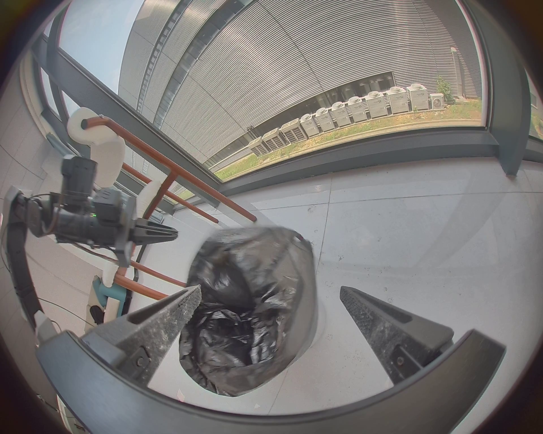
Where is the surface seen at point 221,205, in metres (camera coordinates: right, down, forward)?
(-0.330, -0.081, 0.956)

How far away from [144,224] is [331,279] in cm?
41.6

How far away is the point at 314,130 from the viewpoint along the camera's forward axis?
46.5 cm

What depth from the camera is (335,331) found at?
10.75 inches

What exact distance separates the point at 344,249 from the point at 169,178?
571 millimetres

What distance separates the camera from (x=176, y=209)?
6.130 ft

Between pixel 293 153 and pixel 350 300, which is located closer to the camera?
pixel 350 300

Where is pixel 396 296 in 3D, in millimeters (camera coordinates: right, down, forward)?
(272, 170, 231)

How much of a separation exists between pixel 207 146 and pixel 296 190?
0.525m

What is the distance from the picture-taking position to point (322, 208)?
46.5 cm

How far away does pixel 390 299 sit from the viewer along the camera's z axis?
237mm

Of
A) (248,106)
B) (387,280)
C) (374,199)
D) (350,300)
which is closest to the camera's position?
(350,300)

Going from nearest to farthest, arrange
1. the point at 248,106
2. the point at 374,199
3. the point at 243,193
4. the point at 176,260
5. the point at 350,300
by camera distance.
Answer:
the point at 350,300
the point at 374,199
the point at 248,106
the point at 243,193
the point at 176,260

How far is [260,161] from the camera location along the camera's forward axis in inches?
27.40

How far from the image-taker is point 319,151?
1.732 feet

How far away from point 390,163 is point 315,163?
0.262 m

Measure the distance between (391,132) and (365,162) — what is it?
143 millimetres

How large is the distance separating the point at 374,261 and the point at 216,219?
2.635 feet

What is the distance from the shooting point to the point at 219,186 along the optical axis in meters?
0.992

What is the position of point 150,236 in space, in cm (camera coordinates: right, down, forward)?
(-19.2, 3.1, 19.5)

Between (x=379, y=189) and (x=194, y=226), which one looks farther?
(x=194, y=226)

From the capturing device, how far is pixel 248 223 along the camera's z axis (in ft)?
2.220
